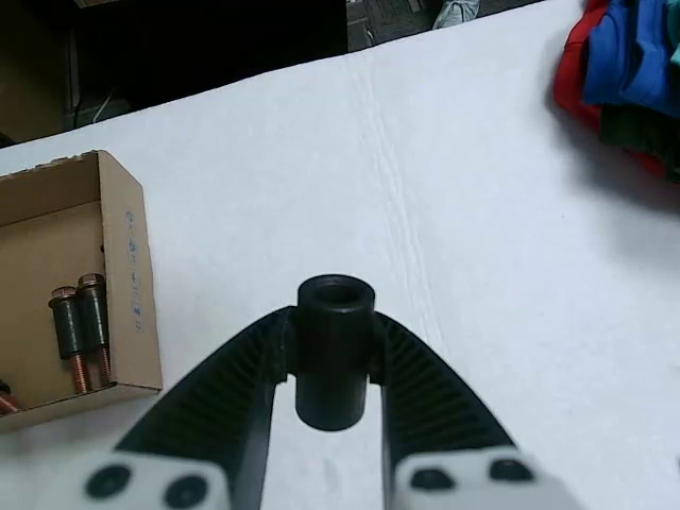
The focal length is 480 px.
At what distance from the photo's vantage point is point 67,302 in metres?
0.318

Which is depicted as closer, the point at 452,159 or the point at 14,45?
the point at 452,159

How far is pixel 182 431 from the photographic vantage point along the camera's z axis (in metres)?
0.081

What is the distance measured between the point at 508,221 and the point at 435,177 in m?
0.059

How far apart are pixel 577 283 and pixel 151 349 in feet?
0.886

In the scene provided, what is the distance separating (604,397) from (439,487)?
24.7 centimetres

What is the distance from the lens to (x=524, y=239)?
31.4 centimetres

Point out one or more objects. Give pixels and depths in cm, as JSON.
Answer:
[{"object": "empty sleeve", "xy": [332, 352], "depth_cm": 11.4}, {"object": "box", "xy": [129, 267], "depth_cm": 30.4}]

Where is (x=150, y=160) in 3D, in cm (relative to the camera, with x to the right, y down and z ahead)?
(-15.4, -7.3, 37.1)

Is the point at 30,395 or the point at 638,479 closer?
the point at 638,479

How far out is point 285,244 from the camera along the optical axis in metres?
0.334

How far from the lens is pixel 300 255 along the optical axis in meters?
0.329

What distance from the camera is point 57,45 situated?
1.406m

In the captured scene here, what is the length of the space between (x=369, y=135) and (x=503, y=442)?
0.983 ft

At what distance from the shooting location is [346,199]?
340 millimetres

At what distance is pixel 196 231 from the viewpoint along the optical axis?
1.134 ft

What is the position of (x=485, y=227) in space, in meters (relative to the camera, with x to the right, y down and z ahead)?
(0.090, -0.018, 0.320)
